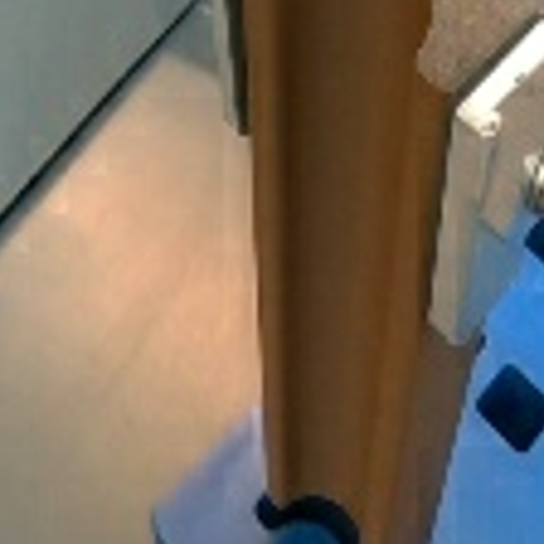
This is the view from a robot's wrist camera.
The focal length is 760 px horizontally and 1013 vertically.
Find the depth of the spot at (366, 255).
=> ~15.4 cm.
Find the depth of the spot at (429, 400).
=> ~15.4 cm.
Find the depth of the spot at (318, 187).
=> ~15.2 cm.
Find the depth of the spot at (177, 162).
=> ~40.3 cm.
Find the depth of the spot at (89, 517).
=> ~30.5 cm.
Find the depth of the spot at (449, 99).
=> ~10.5 cm.
